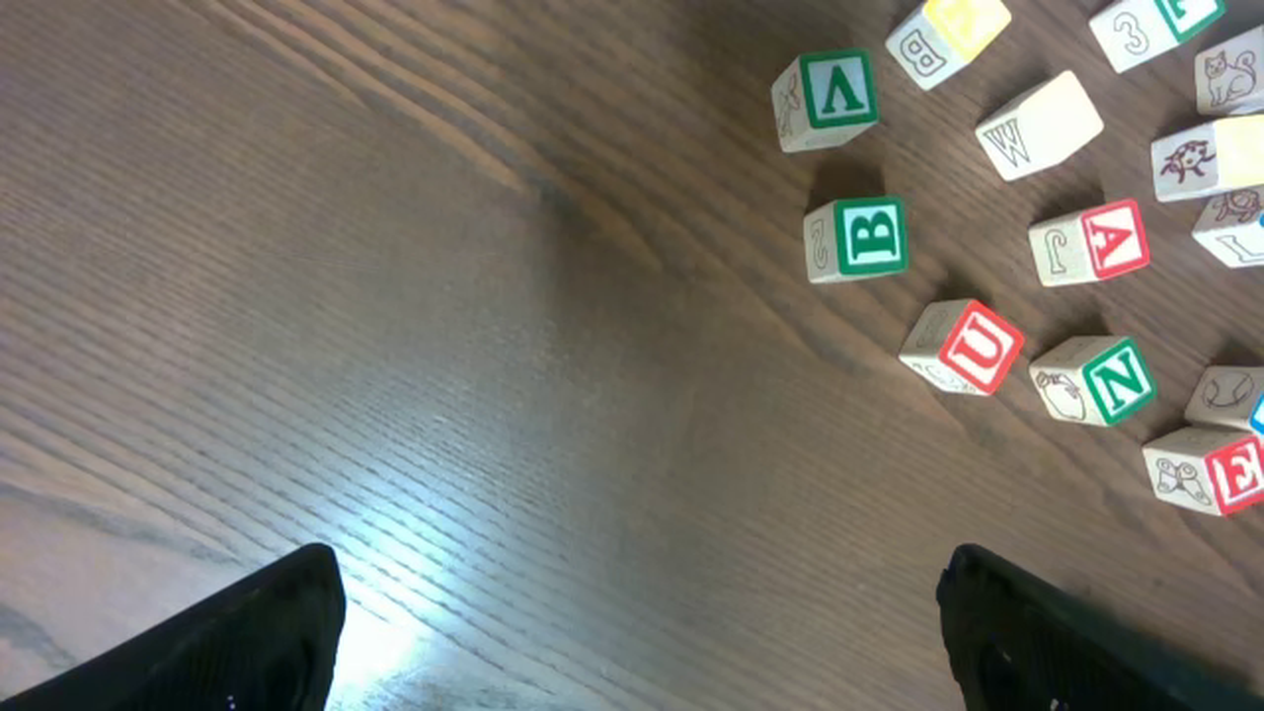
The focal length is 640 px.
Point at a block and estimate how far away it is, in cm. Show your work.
Location: (962, 346)
Edges: (919, 318), (1004, 375)
Size in the image = √((1004 - 919)² + (375 - 318)²) = 102 px
Physical size ≈ 4.2 cm
Depth = focal length · physical size / size in the image = 640 · 4.2 / 102 = 26.4 cm
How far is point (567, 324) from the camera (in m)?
0.27
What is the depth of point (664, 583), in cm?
27.6
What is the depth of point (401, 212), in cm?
25.7
